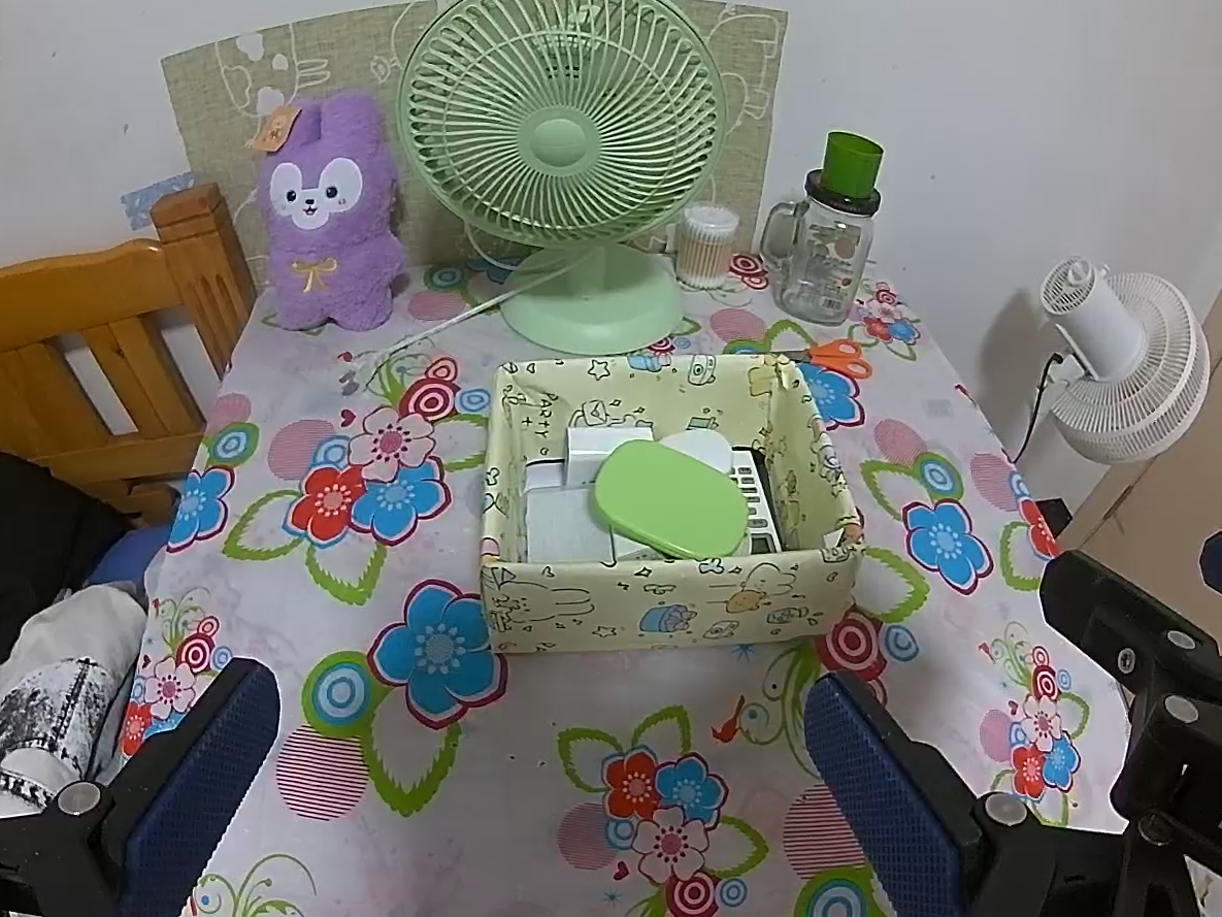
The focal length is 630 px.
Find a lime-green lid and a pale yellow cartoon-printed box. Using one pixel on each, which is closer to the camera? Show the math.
Lime-green lid: pixel (660, 495), depth: about 35.9 cm
Pale yellow cartoon-printed box: pixel (791, 593), depth: about 30.6 cm
Depths: 30.6 < 35.9
Answer: pale yellow cartoon-printed box
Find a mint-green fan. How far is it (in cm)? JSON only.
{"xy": [562, 104], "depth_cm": 33.3}
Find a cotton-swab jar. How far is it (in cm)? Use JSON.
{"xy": [705, 235], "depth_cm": 55.9}
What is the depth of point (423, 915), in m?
0.271
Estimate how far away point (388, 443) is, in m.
0.481
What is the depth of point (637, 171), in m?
0.372
